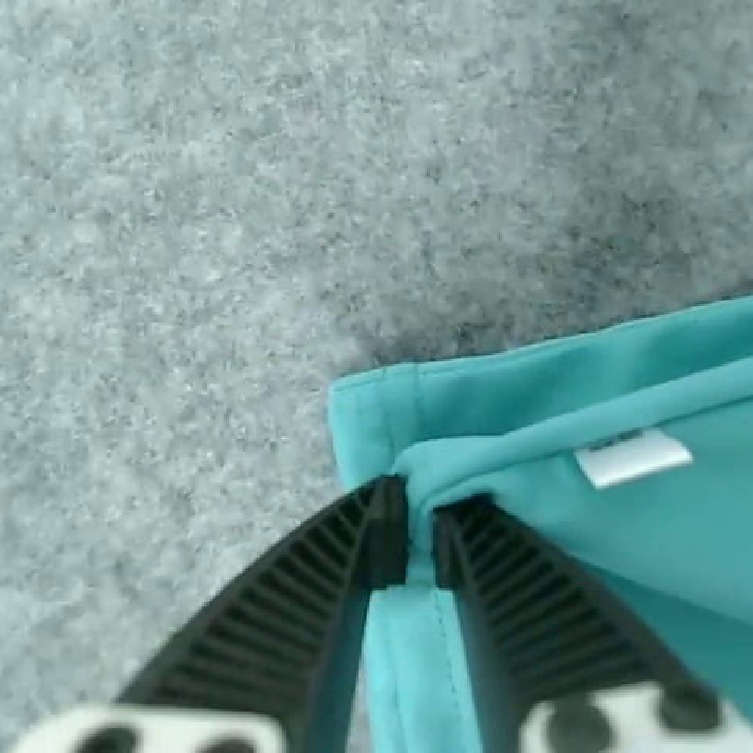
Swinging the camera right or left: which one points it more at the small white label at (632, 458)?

right

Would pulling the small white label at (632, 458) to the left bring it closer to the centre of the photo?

yes

